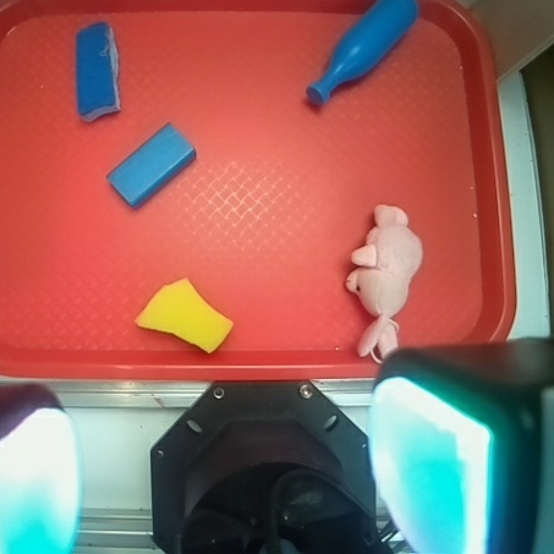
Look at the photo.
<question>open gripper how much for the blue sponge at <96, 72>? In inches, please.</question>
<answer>1.2 inches.</answer>
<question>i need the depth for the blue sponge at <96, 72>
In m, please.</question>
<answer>0.290 metres.</answer>
